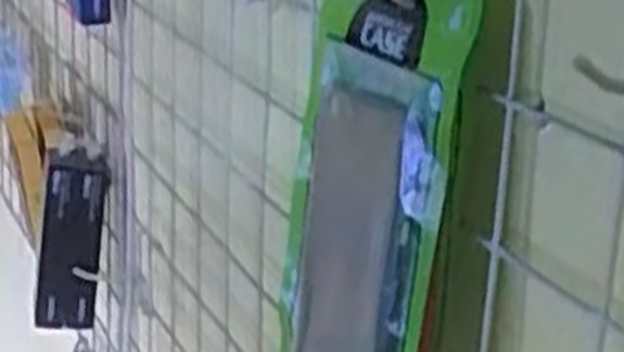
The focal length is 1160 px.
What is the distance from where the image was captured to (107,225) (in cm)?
106.5

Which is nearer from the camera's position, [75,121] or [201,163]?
[201,163]

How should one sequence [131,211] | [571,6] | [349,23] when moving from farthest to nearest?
[131,211] → [349,23] → [571,6]

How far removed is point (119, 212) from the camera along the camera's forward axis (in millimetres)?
1042

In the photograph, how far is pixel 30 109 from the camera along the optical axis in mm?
1203

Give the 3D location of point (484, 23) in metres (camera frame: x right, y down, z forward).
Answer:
(0.063, -0.056, 0.428)

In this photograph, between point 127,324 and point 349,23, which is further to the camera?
point 127,324

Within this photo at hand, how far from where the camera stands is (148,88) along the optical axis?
0.90m

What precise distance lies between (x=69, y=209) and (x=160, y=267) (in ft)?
0.59

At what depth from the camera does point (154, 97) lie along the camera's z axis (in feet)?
2.89

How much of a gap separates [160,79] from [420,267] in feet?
1.50

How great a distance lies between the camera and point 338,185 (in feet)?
1.69

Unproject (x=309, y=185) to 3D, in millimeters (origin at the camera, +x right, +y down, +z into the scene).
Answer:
(-1, 4, 537)

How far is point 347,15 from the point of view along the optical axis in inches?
19.89

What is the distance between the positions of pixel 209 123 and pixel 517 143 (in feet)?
1.19

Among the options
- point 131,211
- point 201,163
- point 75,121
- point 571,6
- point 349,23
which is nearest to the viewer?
point 571,6

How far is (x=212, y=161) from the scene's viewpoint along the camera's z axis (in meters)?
0.77

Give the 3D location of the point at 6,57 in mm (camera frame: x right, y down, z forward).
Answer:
(-370, -143, 1408)

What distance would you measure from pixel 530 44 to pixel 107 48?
0.67 meters

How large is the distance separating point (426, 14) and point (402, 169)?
2.41 inches

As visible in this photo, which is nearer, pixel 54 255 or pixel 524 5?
pixel 524 5

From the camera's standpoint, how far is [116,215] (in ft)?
3.44

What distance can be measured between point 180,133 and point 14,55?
654mm
